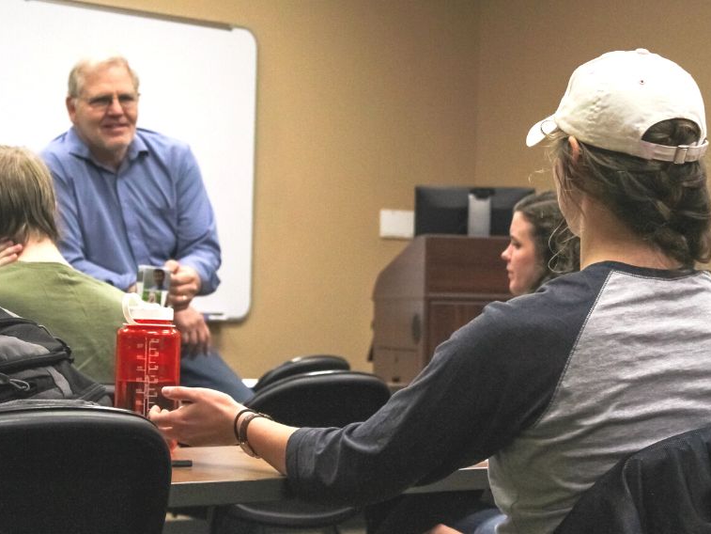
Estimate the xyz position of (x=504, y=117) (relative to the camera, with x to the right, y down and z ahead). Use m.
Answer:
(0.95, -0.95, 6.45)

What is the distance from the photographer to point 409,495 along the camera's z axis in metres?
1.78

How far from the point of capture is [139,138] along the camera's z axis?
3.68 meters

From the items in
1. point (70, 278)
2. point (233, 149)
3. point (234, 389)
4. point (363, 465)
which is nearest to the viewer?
point (363, 465)

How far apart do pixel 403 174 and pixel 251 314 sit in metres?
1.36

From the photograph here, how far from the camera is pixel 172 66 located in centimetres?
552

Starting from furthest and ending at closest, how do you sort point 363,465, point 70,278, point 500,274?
1. point 500,274
2. point 70,278
3. point 363,465

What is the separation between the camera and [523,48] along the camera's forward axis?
6.34 m

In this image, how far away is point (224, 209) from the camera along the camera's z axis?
5.69 meters

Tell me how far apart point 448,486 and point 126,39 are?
14.4 feet

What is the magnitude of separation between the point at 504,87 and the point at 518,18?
0.44 meters

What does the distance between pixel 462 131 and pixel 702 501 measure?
18.5ft

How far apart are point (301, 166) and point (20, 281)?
13.1 feet

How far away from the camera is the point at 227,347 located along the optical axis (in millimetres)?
5727

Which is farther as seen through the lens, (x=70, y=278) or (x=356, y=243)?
(x=356, y=243)

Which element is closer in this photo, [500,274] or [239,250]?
[500,274]

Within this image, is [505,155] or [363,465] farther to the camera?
[505,155]

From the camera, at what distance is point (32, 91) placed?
5.14 meters

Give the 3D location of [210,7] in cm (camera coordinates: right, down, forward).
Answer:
(-82, -146, 566)

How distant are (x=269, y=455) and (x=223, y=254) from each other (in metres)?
4.37

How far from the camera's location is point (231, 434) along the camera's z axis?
4.67ft

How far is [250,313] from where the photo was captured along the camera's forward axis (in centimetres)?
579

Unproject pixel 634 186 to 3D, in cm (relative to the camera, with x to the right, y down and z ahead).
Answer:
(35, -10, 127)
